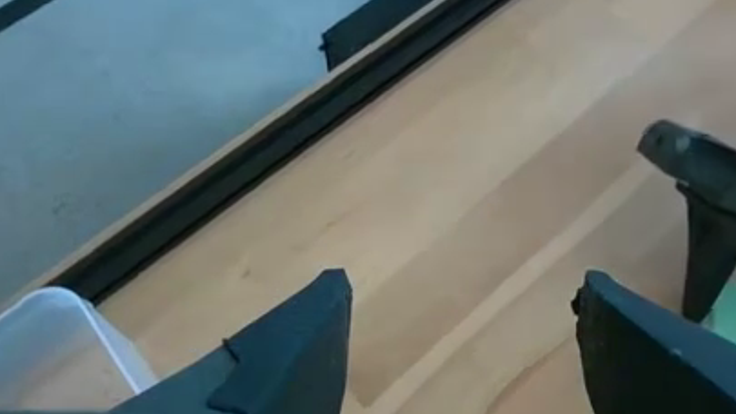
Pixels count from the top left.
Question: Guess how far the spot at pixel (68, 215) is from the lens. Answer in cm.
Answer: 118.6 cm.

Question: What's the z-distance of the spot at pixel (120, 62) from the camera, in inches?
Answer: 53.4 in.

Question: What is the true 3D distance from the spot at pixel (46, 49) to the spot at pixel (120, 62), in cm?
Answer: 18.2 cm.

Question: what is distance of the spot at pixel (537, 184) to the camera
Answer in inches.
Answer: 14.4 in.

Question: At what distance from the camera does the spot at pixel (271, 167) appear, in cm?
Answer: 37.4 cm.

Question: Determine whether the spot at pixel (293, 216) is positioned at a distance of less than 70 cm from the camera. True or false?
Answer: True.

